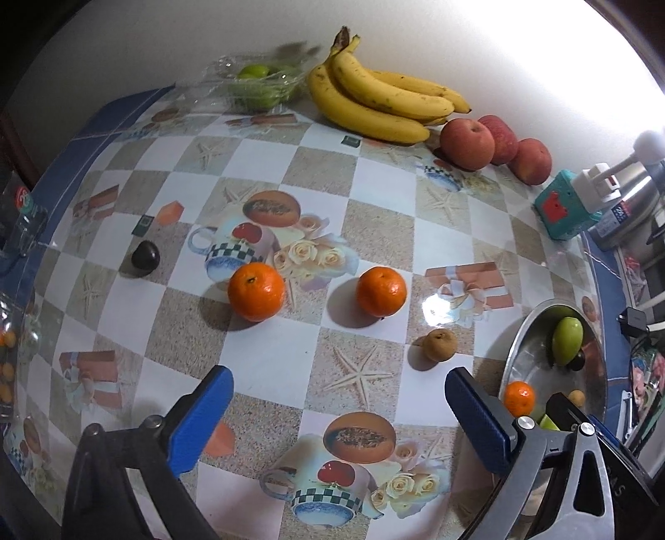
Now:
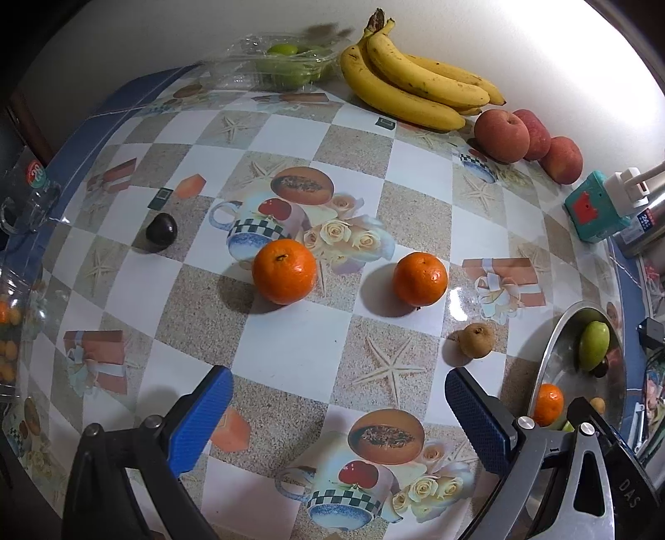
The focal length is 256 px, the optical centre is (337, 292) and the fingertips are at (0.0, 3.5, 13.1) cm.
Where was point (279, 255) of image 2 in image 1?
[250, 278]
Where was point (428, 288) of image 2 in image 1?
[387, 299]
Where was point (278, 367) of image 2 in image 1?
[256, 378]
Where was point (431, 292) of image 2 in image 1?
[390, 303]
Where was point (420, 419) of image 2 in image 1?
[390, 420]
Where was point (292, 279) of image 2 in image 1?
[262, 299]
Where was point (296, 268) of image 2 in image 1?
[266, 289]
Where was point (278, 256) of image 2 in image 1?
[249, 279]
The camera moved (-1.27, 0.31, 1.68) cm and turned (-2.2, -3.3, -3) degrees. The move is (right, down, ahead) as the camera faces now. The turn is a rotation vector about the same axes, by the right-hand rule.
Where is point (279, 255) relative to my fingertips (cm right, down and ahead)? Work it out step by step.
Match in image 1: (250, 278)
Lens distortion: too large to triangulate
Depth by eye ≈ 14.1 cm
Right of the camera = (x - centre x) * depth / focal length = (279 - 337) * 14.1 / 256 = -3.2 cm
Down from the camera = (y - centre y) * depth / focal length = (255 - 292) * 14.1 / 256 = -2.0 cm
Offset = (right, down, depth) - fingertips = (-3.2, -2.0, 14.1) - (0.0, 3.5, 13.1) = (-3.2, -5.5, 1.0) cm
Between the fingers? no
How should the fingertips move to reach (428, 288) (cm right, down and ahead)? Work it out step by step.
Match in image 1: (387, 299)
Lens distortion: too large to triangulate
Depth by eye ≈ 15.0 cm
Right of the camera ≈ 5.6 cm
Down from the camera ≈ -0.3 cm
Offset = (right, down, depth) - fingertips = (5.6, -0.3, 15.0) - (0.0, 3.5, 13.1) = (5.6, -3.8, 1.9) cm
Between the fingers? no
